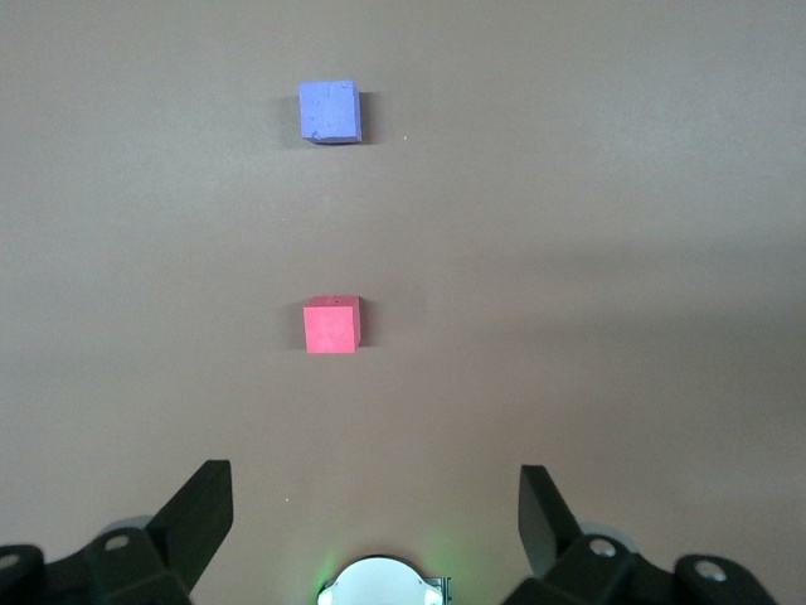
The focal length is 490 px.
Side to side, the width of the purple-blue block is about 2.5 in.
